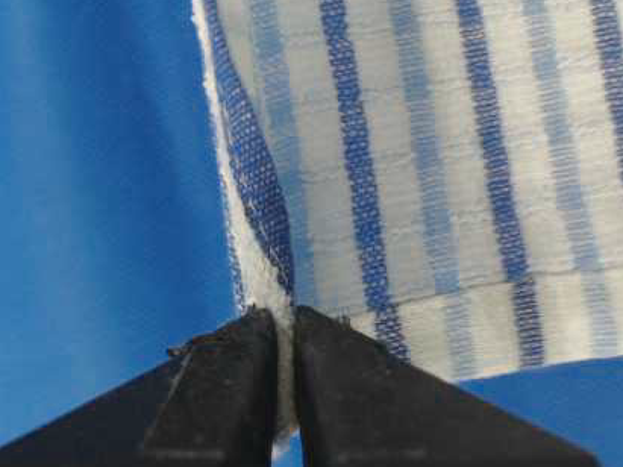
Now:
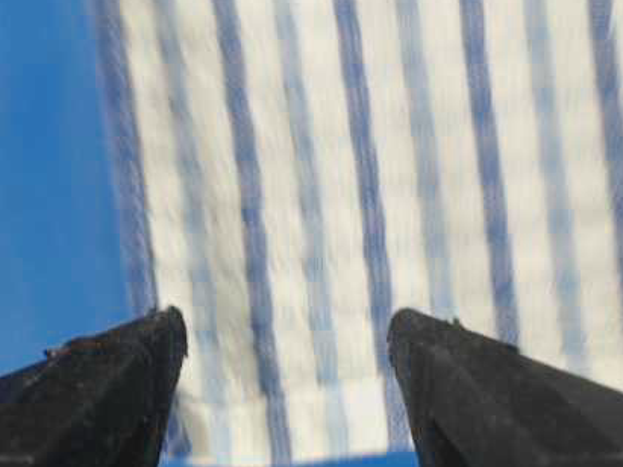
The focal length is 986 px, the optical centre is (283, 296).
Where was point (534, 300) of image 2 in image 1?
[535, 209]
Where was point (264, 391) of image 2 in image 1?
hidden
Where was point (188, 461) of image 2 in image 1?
hidden
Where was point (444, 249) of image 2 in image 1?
[438, 159]
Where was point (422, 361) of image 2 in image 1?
on the gripper
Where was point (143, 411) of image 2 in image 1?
on the gripper
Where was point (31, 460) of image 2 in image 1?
on the gripper
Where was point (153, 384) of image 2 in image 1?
on the gripper
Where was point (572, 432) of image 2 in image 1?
on the gripper
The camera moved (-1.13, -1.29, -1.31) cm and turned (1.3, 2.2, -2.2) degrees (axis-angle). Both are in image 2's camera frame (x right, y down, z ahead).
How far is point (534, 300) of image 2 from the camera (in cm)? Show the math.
In image 1: (535, 209)
Lens distortion: small
Without the rotation = (535, 209) rotated by (-1.3, -2.2, 2.2) degrees = (497, 241)
Disparity in y = 241 - 300 = -59 px
Pixels from centre = 241 - 296 = -55 px
Depth = (focal length · move down - pixels from centre · move ahead) / disparity = (986 · (-1.29) - (-55) · (-1.31)) / (-59) = (-1271.94 - 72.05) / (-59) = -1343.99 / (-59) = 22.8 cm
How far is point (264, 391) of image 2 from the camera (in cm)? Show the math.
In image 1: hidden, so can't triangulate
Depth by eye ≈ 23.6 cm
